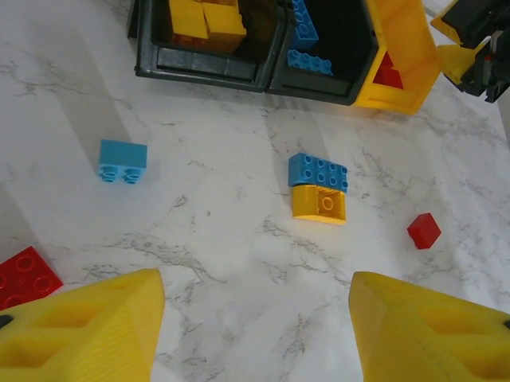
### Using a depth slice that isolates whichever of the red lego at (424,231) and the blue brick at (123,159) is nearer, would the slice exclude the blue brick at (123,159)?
no

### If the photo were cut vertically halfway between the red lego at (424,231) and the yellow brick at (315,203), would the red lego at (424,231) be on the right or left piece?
right

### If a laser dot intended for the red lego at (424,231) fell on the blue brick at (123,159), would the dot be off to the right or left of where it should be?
left

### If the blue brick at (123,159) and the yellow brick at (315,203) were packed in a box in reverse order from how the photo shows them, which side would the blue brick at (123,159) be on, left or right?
right

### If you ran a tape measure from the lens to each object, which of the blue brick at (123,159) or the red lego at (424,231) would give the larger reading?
the red lego

